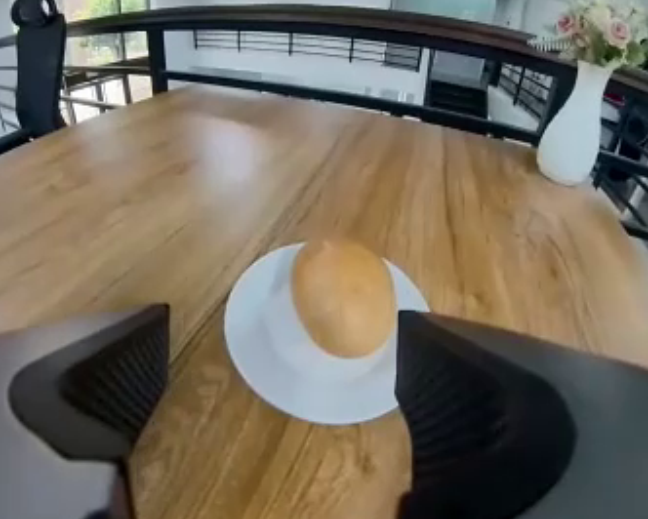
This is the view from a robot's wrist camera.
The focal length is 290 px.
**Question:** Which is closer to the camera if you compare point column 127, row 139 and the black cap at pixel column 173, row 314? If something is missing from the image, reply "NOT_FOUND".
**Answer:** NOT_FOUND

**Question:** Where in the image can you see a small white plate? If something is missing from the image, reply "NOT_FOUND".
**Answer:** column 274, row 369

